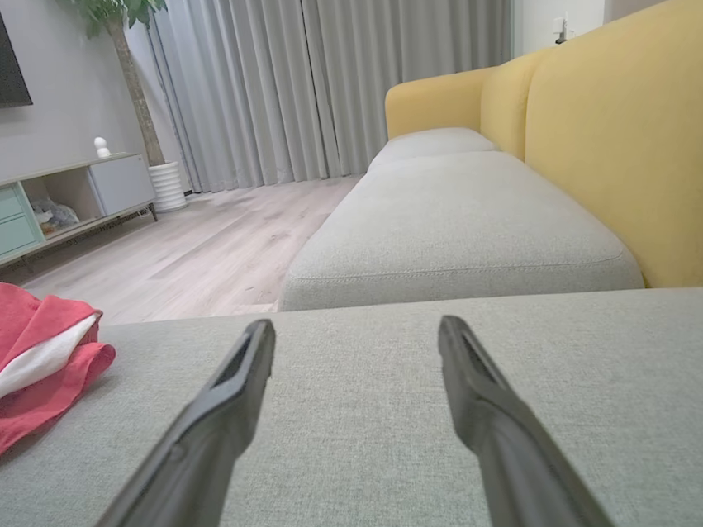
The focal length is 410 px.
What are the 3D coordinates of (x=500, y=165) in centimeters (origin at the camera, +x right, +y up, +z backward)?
(42.7, 28.0, -119.9)

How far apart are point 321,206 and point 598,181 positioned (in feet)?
6.57

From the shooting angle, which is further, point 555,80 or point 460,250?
point 555,80

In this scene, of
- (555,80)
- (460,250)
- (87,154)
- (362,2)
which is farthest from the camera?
(362,2)

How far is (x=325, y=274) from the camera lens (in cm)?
66.1

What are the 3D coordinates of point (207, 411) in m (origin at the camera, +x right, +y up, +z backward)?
(-0.027, -0.028, -0.074)

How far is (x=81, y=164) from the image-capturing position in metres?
2.36

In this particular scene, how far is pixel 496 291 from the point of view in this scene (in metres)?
0.59

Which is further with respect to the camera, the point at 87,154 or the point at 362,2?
the point at 362,2

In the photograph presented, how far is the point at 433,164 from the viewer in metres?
1.32

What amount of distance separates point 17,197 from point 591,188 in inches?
95.73

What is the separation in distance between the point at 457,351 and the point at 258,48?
3.92 m

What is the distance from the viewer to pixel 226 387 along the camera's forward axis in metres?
0.08

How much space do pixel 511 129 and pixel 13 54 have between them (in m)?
2.68

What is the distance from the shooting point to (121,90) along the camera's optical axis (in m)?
3.21

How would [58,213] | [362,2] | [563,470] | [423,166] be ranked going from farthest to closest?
[362,2] → [58,213] → [423,166] → [563,470]

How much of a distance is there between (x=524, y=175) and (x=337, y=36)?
9.393 ft

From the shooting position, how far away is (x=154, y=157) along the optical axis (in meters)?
3.22

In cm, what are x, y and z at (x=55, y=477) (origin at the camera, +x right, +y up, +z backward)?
(-19.2, -13.8, -24.8)

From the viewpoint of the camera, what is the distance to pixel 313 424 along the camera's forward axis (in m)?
0.26

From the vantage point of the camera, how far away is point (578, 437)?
22.4 cm

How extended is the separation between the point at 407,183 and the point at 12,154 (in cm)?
245.6

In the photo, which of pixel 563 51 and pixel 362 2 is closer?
pixel 563 51
